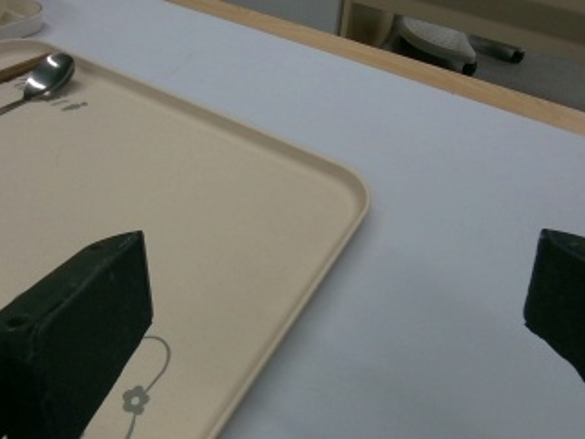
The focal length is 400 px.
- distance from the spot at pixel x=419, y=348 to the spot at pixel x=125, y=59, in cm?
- about 36.7 centimeters
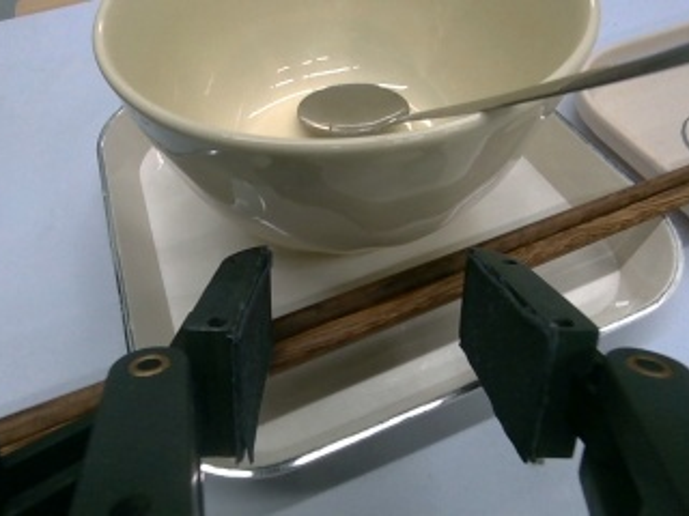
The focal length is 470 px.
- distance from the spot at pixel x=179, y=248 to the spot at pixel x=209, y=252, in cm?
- about 1.1 centimeters
